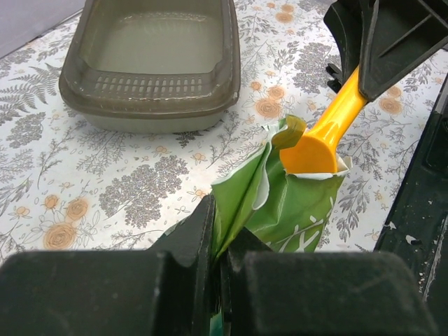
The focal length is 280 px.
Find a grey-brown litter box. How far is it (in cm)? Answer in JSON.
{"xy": [151, 66], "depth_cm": 50.6}
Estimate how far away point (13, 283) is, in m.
0.03
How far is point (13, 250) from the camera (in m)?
0.34
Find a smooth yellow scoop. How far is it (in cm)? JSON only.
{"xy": [313, 155], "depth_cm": 21.4}
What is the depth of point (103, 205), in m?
0.37
